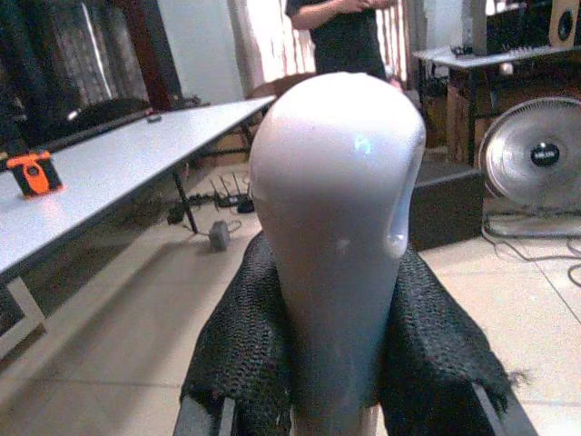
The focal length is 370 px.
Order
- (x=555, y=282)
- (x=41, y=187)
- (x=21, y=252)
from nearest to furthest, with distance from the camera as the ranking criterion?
(x=21, y=252) < (x=41, y=187) < (x=555, y=282)

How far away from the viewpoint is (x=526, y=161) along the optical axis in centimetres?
126.3

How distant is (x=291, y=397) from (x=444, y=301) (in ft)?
0.112

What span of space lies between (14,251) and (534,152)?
4.705 feet

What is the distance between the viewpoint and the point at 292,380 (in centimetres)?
7.0

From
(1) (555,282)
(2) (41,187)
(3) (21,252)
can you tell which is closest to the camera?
(3) (21,252)

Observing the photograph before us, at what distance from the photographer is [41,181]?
0.762m

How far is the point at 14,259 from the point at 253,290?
1.793 feet

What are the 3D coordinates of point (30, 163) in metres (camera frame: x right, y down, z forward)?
(-0.542, -0.113, 0.756)

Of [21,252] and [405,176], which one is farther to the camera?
[21,252]

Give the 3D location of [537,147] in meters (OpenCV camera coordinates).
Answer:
(0.828, -0.241, 1.243)

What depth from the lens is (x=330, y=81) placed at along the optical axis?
6.5cm

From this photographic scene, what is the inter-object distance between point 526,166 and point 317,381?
1456mm

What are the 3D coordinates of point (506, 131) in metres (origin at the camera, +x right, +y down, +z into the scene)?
(0.749, -0.308, 1.292)

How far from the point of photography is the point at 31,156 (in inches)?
30.11

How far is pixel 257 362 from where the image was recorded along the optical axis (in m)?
0.057

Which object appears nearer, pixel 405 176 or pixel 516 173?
pixel 405 176

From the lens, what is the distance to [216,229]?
5.332 feet

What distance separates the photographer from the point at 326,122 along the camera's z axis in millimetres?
59

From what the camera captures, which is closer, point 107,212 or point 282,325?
point 282,325

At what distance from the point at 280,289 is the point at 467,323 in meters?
0.032

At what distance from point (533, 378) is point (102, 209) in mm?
985

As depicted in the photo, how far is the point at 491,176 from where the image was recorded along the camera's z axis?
1.326 meters
